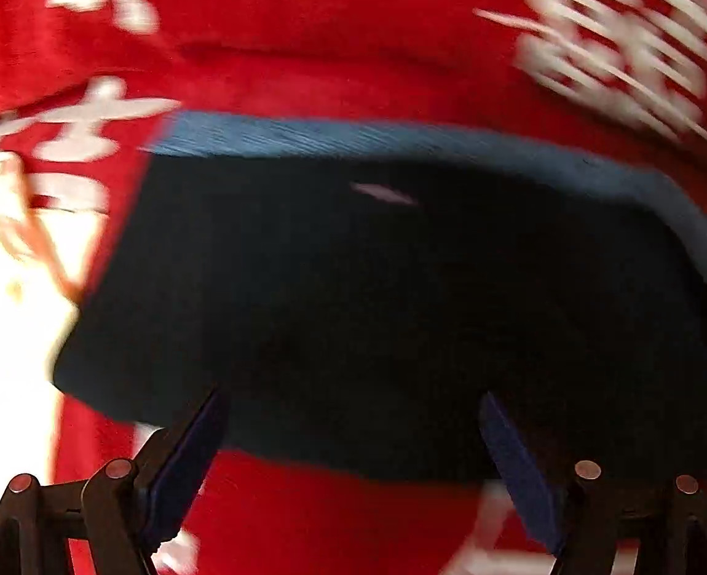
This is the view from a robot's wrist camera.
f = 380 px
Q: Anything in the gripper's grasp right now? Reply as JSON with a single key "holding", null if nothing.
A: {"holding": null}
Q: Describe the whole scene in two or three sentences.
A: A dark piece of fabric with a blue strip along one edge lies over red cloth printed with white markings. Two gripper fingers with dark blue pads show at the bottom corners. There's a very bright, washed-out patch at the left edge.
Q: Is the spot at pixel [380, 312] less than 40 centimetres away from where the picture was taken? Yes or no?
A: Yes.
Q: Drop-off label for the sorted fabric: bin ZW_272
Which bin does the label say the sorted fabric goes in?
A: The sorted fabric goes in bin ZW_272.
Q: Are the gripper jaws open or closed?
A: The jaws are open, with a wide gap between them.
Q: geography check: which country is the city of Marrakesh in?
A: Marrakesh is in Morocco.
